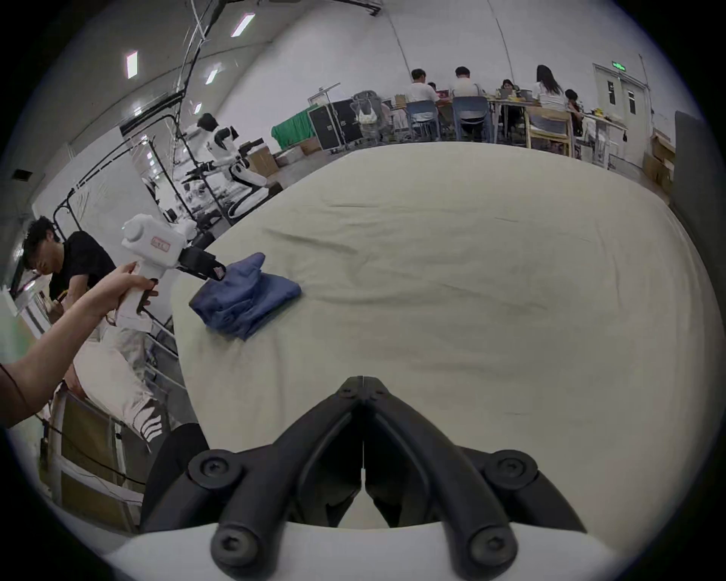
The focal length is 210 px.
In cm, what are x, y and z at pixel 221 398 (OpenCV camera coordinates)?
(-22.9, 17.4, 27.1)

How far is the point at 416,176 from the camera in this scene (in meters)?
0.65

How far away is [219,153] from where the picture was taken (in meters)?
1.65

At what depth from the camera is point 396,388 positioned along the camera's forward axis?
226 millimetres

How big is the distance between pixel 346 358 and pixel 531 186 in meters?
0.66

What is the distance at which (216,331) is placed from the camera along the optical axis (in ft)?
1.27

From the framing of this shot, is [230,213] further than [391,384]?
Yes

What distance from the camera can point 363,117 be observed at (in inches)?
109.51

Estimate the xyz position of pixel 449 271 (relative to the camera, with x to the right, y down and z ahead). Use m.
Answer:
(0.138, -0.031, 0.325)

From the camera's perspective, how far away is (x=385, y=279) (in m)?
0.35

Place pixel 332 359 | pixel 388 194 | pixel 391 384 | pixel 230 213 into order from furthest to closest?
pixel 230 213 > pixel 388 194 > pixel 332 359 > pixel 391 384

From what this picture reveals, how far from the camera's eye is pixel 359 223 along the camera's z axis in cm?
51.1

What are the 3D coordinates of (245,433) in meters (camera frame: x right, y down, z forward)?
(-0.161, 0.195, 0.225)

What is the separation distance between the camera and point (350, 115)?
4271 mm

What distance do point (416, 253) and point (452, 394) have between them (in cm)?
25.0

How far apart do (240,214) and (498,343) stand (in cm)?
265.8

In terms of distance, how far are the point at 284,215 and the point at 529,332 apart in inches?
31.59

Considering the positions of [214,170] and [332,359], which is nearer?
[332,359]

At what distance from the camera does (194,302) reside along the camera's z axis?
366mm

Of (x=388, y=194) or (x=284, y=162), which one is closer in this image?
(x=388, y=194)

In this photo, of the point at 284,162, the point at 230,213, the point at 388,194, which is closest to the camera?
the point at 388,194

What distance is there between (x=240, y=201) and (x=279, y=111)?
7.62 m

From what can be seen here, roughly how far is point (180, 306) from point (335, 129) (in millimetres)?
5384
